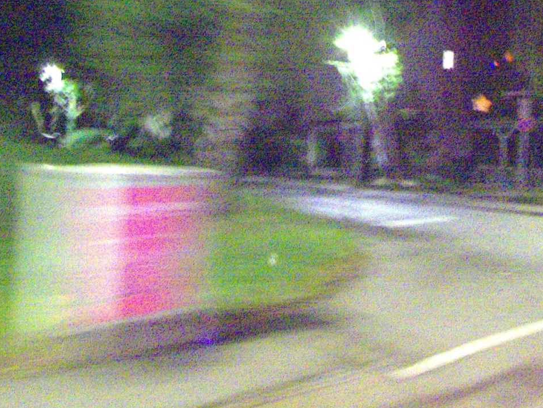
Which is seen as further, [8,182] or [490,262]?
[490,262]

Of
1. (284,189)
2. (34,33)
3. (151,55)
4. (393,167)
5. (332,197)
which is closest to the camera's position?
(151,55)

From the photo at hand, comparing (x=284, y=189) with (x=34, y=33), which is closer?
(x=34, y=33)

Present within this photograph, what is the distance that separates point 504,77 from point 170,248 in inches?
1062

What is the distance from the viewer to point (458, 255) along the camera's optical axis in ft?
27.6

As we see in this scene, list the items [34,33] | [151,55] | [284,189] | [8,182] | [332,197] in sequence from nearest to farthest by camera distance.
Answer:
[151,55]
[8,182]
[34,33]
[332,197]
[284,189]

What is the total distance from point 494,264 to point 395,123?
19747 mm

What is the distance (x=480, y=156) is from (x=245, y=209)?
2411cm

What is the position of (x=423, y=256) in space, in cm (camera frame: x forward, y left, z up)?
(810, -218, -71)

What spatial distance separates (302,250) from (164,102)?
7.28 feet

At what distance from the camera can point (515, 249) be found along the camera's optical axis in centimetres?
964

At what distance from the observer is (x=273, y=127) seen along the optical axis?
38.6 m

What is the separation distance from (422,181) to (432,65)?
13.5 meters

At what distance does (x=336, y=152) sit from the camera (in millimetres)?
34000

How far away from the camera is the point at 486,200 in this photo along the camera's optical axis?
17742 mm

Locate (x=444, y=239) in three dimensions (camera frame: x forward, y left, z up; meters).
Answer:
(9.64, -2.96, -0.58)

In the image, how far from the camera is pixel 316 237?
728cm

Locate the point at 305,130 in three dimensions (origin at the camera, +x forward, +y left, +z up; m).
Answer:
(35.24, -2.17, 4.40)

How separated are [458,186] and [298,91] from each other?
16401mm

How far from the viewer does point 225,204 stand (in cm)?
803

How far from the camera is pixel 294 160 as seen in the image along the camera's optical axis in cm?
3602

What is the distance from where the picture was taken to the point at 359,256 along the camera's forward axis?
733 cm

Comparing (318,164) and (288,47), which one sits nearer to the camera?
(288,47)
